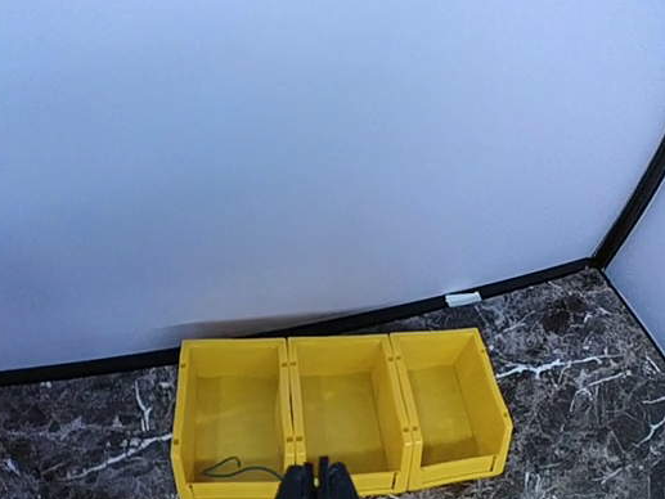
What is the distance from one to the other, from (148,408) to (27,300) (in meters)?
0.20

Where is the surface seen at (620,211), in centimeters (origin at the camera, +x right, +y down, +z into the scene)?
(56.2, -7.2, 73.3)

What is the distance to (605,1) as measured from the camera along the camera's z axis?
1.282 feet

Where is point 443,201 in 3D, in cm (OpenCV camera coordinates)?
(13.9, -6.0, 54.0)

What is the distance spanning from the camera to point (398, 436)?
0.44 m

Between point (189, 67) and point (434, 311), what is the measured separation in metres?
0.48

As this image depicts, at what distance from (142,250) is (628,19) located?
64.5 cm

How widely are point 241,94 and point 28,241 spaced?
0.26 metres

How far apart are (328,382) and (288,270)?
0.15 metres

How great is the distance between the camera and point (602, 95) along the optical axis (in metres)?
0.50

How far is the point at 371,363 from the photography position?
0.54m

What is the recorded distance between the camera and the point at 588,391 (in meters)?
0.57

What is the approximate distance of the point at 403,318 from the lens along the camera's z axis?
2.159 feet

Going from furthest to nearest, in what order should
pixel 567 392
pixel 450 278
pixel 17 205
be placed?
pixel 450 278 → pixel 567 392 → pixel 17 205

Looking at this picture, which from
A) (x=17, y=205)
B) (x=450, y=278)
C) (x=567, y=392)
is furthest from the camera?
(x=450, y=278)

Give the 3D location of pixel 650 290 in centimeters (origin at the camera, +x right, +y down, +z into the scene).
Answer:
(62.8, 7.9, 71.4)

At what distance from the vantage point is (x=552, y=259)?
0.76 m

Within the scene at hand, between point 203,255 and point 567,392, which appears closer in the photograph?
point 203,255

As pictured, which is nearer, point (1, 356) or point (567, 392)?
point (1, 356)

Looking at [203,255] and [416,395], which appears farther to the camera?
[416,395]

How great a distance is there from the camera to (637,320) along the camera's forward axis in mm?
686

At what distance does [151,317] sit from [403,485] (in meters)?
0.36

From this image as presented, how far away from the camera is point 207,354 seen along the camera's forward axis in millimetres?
481
